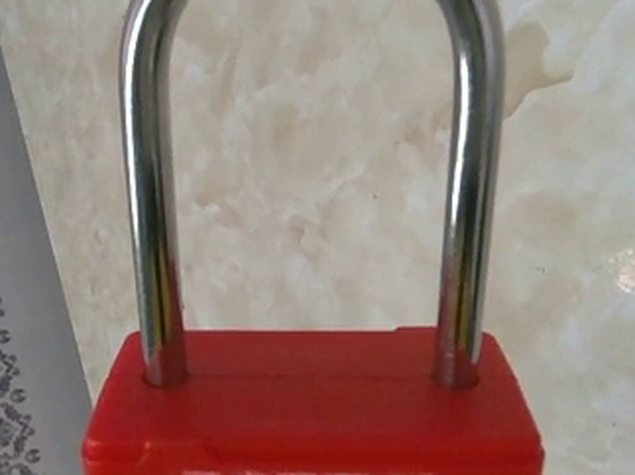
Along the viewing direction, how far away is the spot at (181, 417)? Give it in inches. 3 inches.
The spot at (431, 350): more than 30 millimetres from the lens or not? Yes.
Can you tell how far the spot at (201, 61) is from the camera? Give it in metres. 0.45 metres.
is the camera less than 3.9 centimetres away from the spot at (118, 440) No.
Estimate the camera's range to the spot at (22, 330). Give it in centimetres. 74 centimetres.
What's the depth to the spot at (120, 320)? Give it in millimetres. 594 millimetres.
